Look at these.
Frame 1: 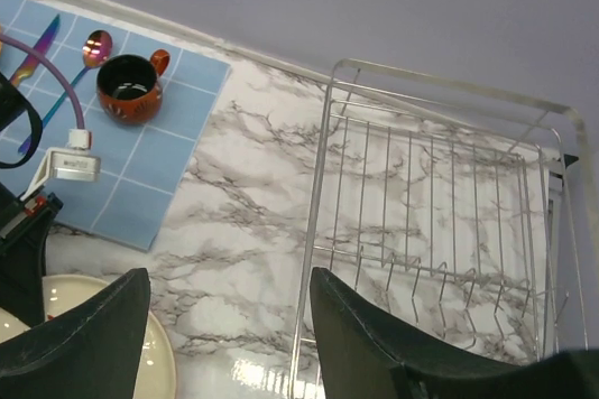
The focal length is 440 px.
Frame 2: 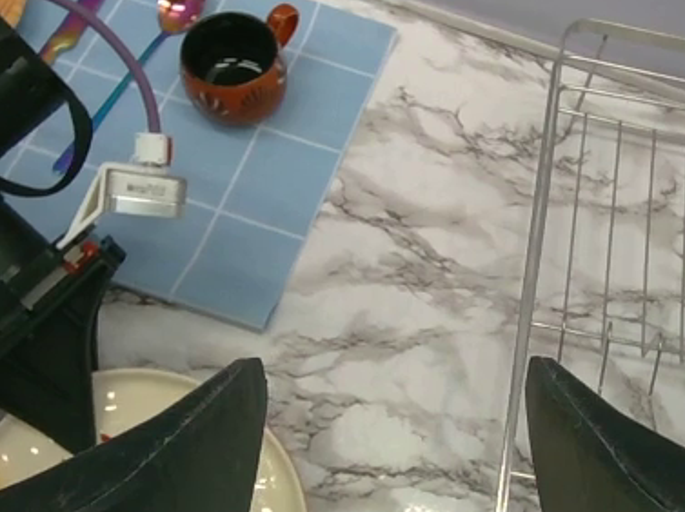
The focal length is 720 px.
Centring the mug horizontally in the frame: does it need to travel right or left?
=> Right.
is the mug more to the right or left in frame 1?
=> Left.
